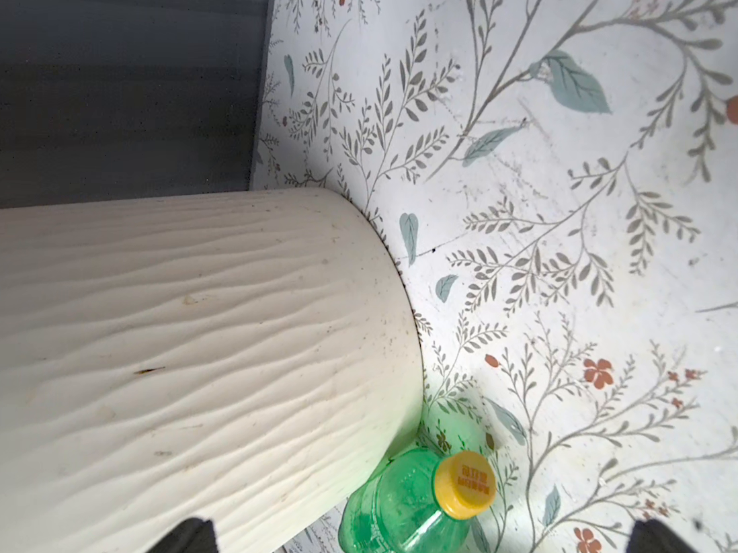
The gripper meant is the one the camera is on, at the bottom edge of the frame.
Current distance from fingertips to the yellow-capped green bottle? Use m. A rough figure will do. Answer in a sentence.
From the end effector fingertips to the yellow-capped green bottle it is 0.18m.
